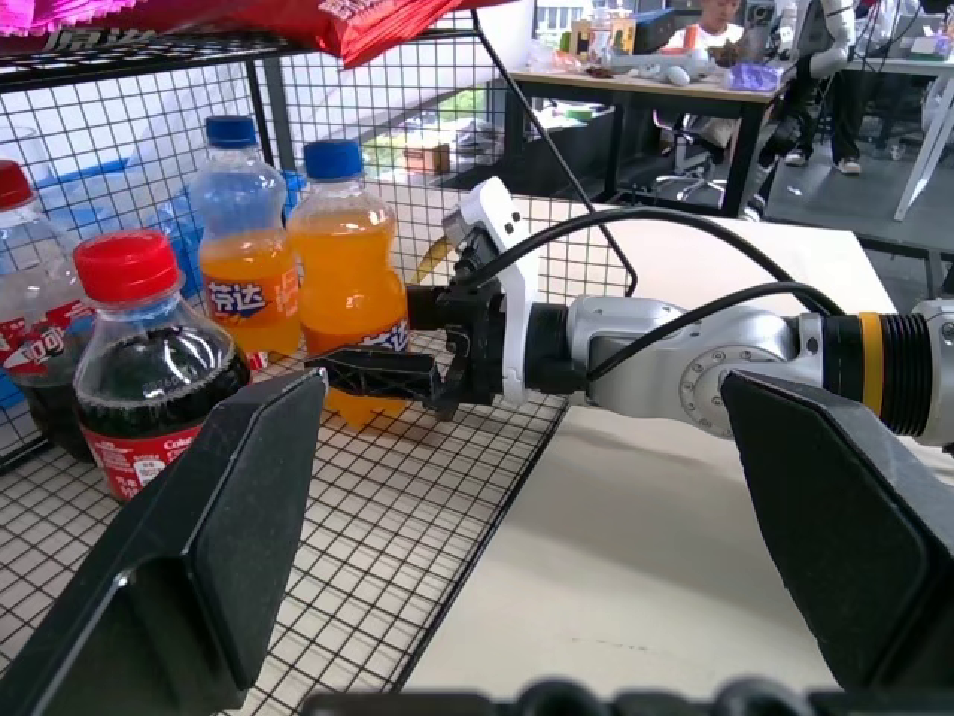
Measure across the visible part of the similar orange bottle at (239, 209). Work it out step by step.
Physical size: about 14.9 cm
Endpoints: (227, 116), (258, 354)
Apparent size = sqrt((258 - 227)^2 + (354 - 116)^2) = 240 px
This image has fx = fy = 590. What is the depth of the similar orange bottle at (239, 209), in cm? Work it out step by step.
Depth = focal length * physical size / apparent size = 590 * 14.9 / 240 = 36.6 cm
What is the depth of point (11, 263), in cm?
28.1
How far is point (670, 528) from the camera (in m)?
0.29
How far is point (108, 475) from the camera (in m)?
0.23
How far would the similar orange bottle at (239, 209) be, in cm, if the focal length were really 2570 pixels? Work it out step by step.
Depth = focal length * physical size / apparent size = 2570 * 14.9 / 240 = 159.6 cm
